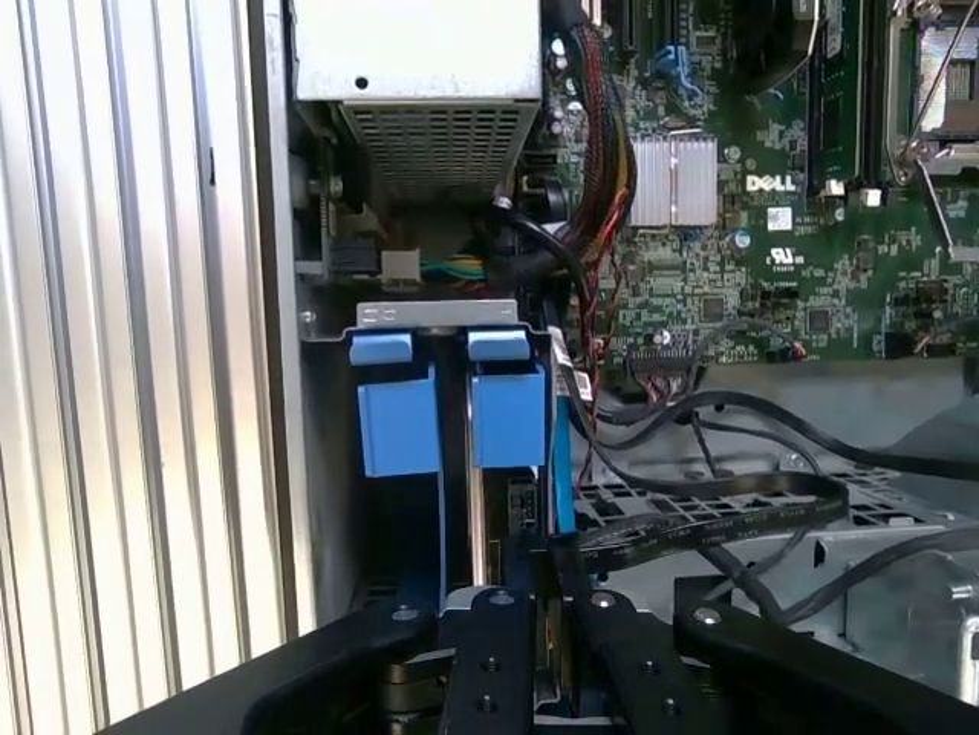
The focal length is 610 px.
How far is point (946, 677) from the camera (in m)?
0.194
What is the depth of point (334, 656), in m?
0.089
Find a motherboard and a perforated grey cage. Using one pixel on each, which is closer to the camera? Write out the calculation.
Motherboard: pixel (773, 213), depth ≈ 31.1 cm
Perforated grey cage: pixel (433, 80), depth ≈ 15.2 cm
Comparison: 15.2 < 31.1
Answer: perforated grey cage
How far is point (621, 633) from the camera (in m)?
0.095
